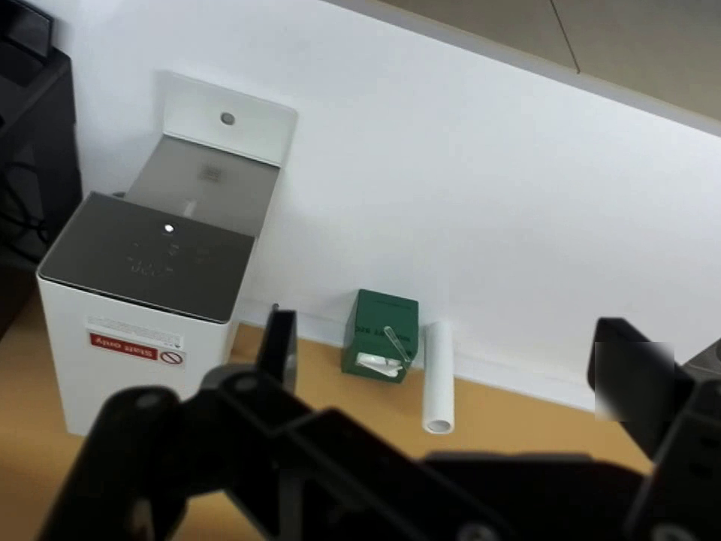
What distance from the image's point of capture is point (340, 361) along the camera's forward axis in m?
1.166

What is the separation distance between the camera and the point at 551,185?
870 mm

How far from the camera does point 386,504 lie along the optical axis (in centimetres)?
7.6

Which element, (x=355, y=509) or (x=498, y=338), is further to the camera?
(x=498, y=338)

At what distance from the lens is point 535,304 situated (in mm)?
1085

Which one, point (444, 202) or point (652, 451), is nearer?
point (652, 451)

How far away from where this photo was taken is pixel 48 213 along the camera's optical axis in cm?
86.2

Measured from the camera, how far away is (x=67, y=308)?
0.553 m

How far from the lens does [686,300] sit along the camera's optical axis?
3.455 feet

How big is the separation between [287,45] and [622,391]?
68.6 cm

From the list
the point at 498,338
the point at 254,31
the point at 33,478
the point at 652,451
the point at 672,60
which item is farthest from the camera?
the point at 498,338

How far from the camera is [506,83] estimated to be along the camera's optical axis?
74.6cm

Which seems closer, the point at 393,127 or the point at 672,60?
the point at 393,127

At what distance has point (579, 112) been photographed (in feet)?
2.536

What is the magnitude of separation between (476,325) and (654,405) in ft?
3.398

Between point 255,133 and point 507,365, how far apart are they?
0.766m

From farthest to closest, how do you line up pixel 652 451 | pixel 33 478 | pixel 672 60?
pixel 672 60, pixel 33 478, pixel 652 451

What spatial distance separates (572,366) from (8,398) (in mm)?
1086

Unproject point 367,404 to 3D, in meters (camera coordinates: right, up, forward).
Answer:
(0.014, -0.272, 1.117)

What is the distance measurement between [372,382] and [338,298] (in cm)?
19.4

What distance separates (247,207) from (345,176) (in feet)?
0.589

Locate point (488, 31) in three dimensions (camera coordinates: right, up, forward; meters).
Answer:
(0.186, 0.350, 0.812)

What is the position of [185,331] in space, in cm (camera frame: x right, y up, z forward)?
(-18.2, -6.3, 56.5)
